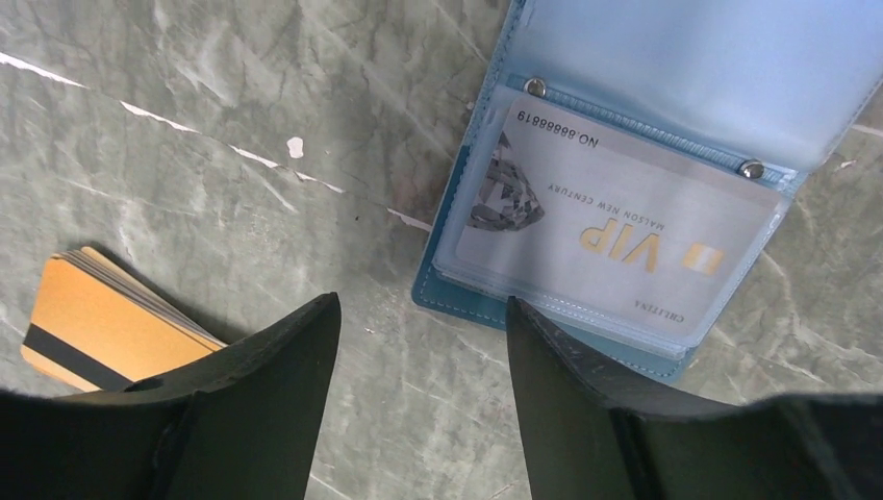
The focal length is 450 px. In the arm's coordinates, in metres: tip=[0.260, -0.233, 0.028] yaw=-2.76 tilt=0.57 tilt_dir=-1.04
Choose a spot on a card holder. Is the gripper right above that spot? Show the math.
Card holder: at (638, 148)
Where the gripper would land: (426, 293)
Gap right in the image ≈ 0.063 m
Gap up in the image ≈ 0.052 m
Image right, in the arm's axes = (cos(yaw), sin(yaw)) = (cos(-2.76), sin(-2.76)) = (-0.928, -0.372)
Image up, in the arm's axes = (-sin(yaw), cos(yaw)) = (0.372, -0.928)
Move = gap right * image right + gap up * image up = 0.063 * (-0.928, -0.372) + 0.052 * (0.372, -0.928) = (-0.039, -0.072) m
Goal = tip + move = (0.260, -0.233) + (-0.039, -0.072) = (0.221, -0.305) m
Distance to move = sqrt((-0.039)^2 + (-0.072)^2) = 0.082 m
Lined up (within 0.02 m)? 0.082 >= 0.02, so no
